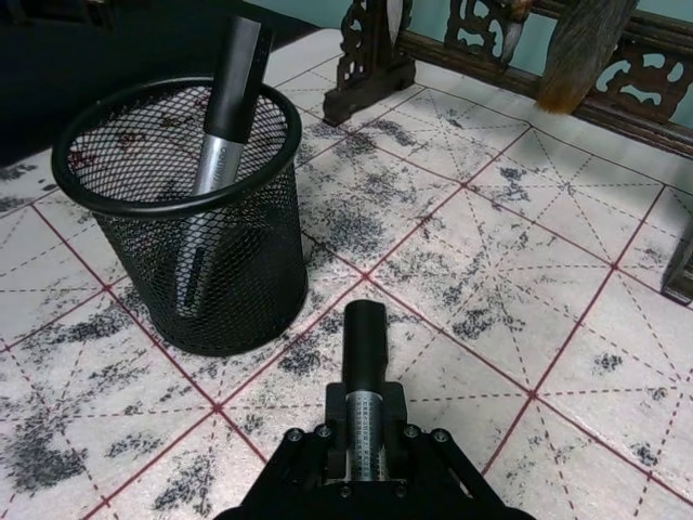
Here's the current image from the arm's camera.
what depth is the spot at pixel (161, 103) at
Report lengths in cm.

20.3 centimetres.

Let me know the depth of the spot at pixel (611, 478). Report lengths in cm.

16.9 centimetres.

I'm trying to tell which is farther from the camera, the spot at pixel (571, 95) or the spot at pixel (59, 477).

The spot at pixel (571, 95).

please estimate depth for the spot at pixel (44, 141)
Report lengths in cm.

32.1 centimetres.

Which lies at the greater depth: the spot at pixel (418, 96) or the spot at pixel (92, 125)?

The spot at pixel (418, 96).

